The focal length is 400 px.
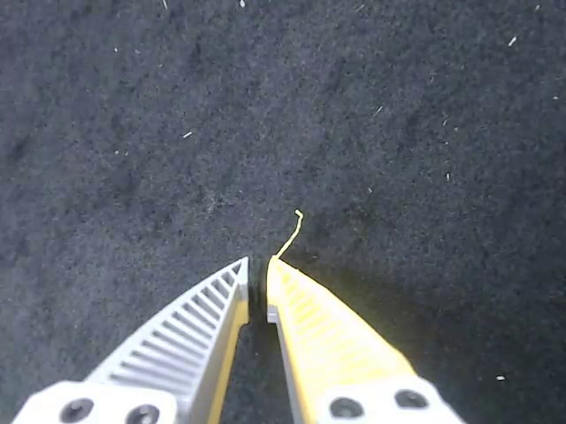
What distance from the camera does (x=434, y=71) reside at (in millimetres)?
141

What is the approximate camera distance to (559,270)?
0.430 ft

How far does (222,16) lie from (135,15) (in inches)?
1.33

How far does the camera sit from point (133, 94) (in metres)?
0.152

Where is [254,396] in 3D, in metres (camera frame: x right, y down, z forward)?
(-0.007, 0.065, 0.139)

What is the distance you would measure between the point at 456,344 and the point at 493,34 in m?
0.107

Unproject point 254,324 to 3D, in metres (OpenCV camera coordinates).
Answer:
(-0.007, 0.040, 0.138)

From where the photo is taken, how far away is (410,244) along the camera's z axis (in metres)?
0.137

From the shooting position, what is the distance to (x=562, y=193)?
0.439 feet

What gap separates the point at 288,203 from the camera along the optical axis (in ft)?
0.469

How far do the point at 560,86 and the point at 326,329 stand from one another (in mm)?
118

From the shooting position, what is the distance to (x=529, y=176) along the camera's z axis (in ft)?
0.442

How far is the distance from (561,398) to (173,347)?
0.406 ft

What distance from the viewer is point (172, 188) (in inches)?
5.82

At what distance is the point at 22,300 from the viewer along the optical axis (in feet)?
0.495

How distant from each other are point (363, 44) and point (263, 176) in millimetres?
59

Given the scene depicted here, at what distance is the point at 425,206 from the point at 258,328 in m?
0.071

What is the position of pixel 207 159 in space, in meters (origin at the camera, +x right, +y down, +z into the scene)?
(-0.024, -0.017, 0.147)
